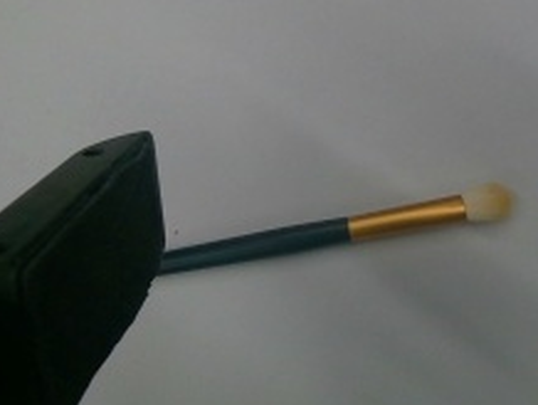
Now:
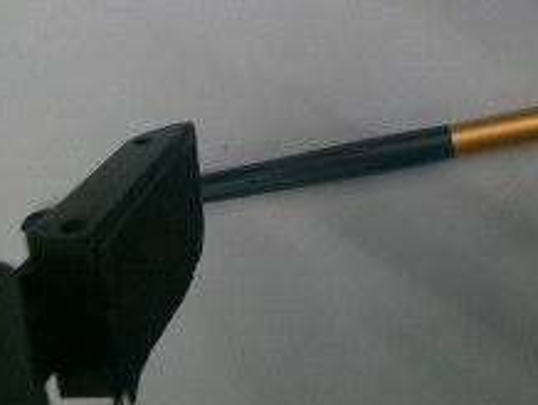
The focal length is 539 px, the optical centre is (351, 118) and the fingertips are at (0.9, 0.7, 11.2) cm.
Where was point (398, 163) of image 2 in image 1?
[307, 245]
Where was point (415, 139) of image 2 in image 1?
[321, 227]
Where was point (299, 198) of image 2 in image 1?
[229, 274]
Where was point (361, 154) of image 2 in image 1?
[278, 238]
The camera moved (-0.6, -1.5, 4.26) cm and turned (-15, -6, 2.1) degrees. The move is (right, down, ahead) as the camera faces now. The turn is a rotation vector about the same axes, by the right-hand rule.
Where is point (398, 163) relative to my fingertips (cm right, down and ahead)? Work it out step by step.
Match in image 1: (307, 245)
Lens distortion: small
With the camera's turn undone = (307, 245) rotated by (15, 6, -2.1) degrees = (366, 102)
Disparity in y = 102 − 163 = -61 px
Pixels from centre = 102 − 118 = -16 px
Depth = (focal length × move down − pixels from centre × move ahead) ÷ disparity = (539 × (-1.5) − (-16) × 4.26) ÷ (-61) = (-808.5 − (-68.16)) ÷ (-61) = -740.34 ÷ (-61) = 12.1 cm
Right of the camera = (x − centre x) × depth ÷ focal length = (398 − 351) × 12.1 ÷ 539 = 1.1 cm
Down from the camera = (y − centre y) × depth ÷ focal length = (163 − 118) × 12.1 ÷ 539 = 1.0 cm
From the fingertips = (right, down, depth) − fingertips = (1.1, 1.0, 12.1) − (0.9, 0.7, 11.2) = (0.2, 0.3, 0.9) cm
Between the fingers? maybe
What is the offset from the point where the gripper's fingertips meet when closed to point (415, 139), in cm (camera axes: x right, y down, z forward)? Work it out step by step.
Match in image 1: (321, 227)
Lens distortion: small
With the camera's turn undone = (321, 227) rotated by (15, 6, -2.1) degrees = (379, 84)
Disparity in y = 84 − 139 = -55 px
Pixels from centre = 84 − 118 = -34 px
Depth = (focal length × move down − pixels from centre × move ahead) ÷ disparity = (539 × (-1.5) − (-34) × 4.26) ÷ (-55) = (-808.5 − (-144.84)) ÷ (-55) = -663.66 ÷ (-55) = 12.1 cm
Right of the camera = (x − centre x) × depth ÷ focal length = (415 − 351) × 12.1 ÷ 539 = 1.4 cm
Down from the camera = (y − centre y) × depth ÷ focal length = (139 − 118) × 12.1 ÷ 539 = 0.5 cm
From the fingertips = (right, down, depth) − fingertips = (1.4, 0.5, 12.1) − (0.9, 0.7, 11.2) = (0.5, -0.2, 0.9) cm
Between the fingers? maybe
